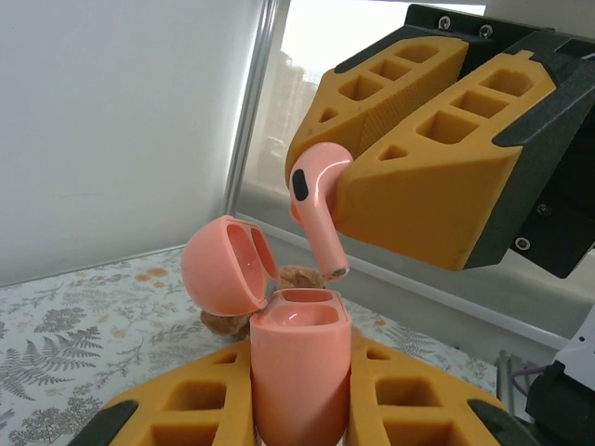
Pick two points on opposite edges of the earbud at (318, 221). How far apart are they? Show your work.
True size ≈ 2.8 cm
Edges: (317, 264), (322, 142)
Size in pixels = √((322 − 317)² + (264 − 142)²) = 122 px
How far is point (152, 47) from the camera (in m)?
0.706
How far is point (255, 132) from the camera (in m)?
1.009
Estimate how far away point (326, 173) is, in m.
0.079
